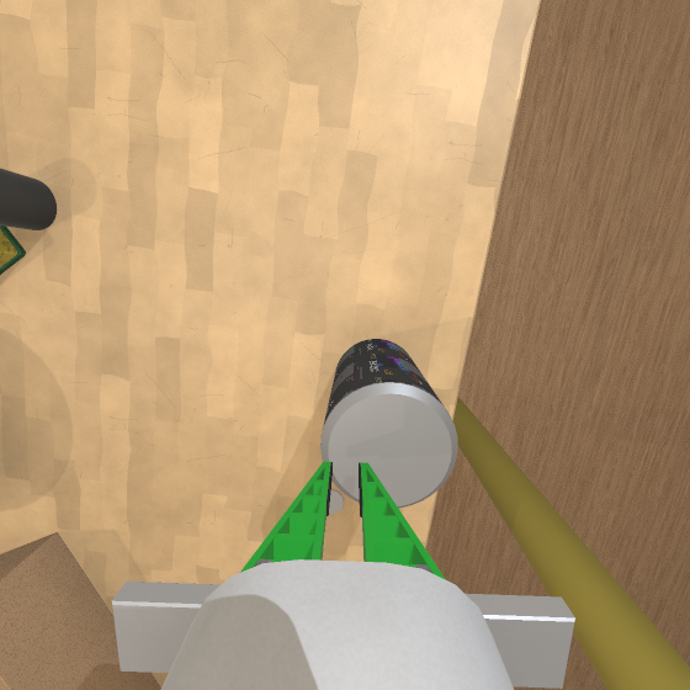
Q1. From this vantage point, how far off is the can @ (x=387, y=424) (inches)?
A1. 6.1 inches

Q2. At what distance from the camera does the cylinder @ (x=25, y=202) appear (inches)?
A2. 9.2 inches

Q3. Where along the depth axis is the coin @ (x=335, y=502), counting from the camera (inches)?
A3. 11.8 inches

Q4. Is the surface at (x=611, y=186) further away from the camera than the surface at (x=649, y=530)? Reply YES or NO.
A4. NO

Q5. Let me know the depth of the surface at (x=572, y=656). Report lengths in inches.
A5. 56.3 inches

Q6. Could you estimate how far the surface at (x=343, y=521) is from the camera (inches)?
A6. 12.0 inches

